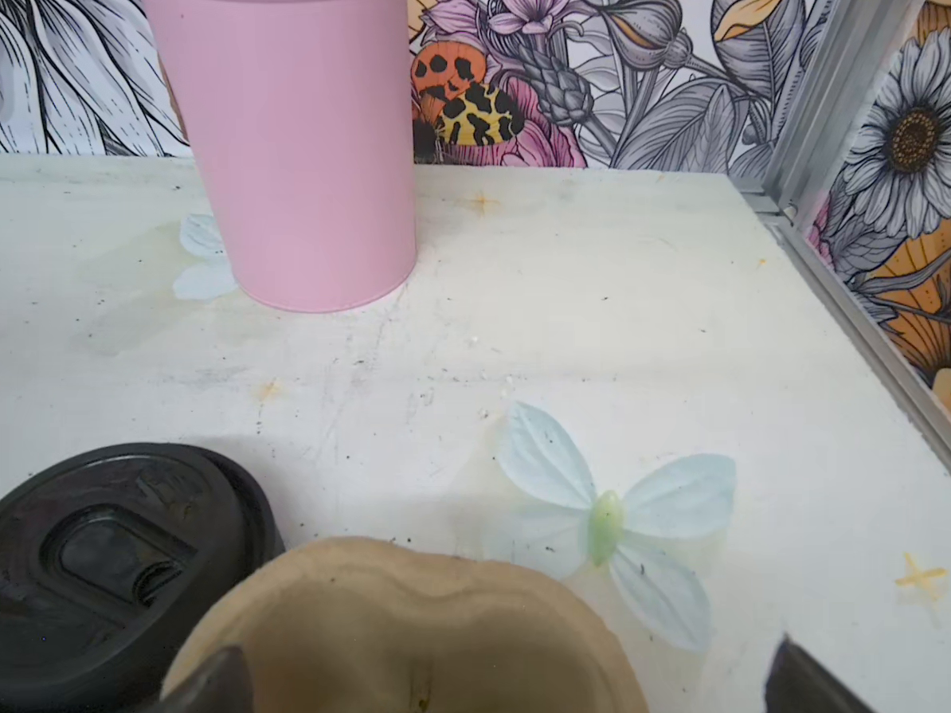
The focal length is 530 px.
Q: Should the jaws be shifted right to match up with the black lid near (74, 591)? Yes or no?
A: no
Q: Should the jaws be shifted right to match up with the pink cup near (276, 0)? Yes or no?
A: no
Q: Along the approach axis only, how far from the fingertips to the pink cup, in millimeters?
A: 166 mm
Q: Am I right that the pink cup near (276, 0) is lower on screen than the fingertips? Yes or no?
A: no
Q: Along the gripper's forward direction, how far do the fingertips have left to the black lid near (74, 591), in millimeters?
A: 43 mm
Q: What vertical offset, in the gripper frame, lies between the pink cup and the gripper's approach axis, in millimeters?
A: 112 mm up
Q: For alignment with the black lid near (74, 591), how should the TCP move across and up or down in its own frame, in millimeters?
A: 116 mm left and 28 mm down
